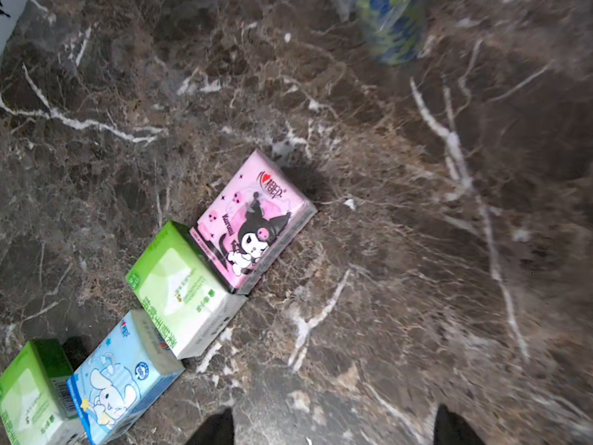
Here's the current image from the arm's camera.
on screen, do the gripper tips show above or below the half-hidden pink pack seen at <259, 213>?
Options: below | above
below
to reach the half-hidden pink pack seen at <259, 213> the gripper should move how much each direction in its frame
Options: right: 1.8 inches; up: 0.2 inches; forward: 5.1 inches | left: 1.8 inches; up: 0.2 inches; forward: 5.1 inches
left: 1.8 inches; up: 0.2 inches; forward: 5.1 inches
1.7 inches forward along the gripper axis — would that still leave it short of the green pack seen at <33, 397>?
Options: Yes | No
Yes
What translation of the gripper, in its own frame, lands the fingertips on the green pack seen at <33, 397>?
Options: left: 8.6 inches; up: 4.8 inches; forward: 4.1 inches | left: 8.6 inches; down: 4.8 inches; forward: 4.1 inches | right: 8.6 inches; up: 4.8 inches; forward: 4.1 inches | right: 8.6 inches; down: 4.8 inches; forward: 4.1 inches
left: 8.6 inches; down: 4.8 inches; forward: 4.1 inches
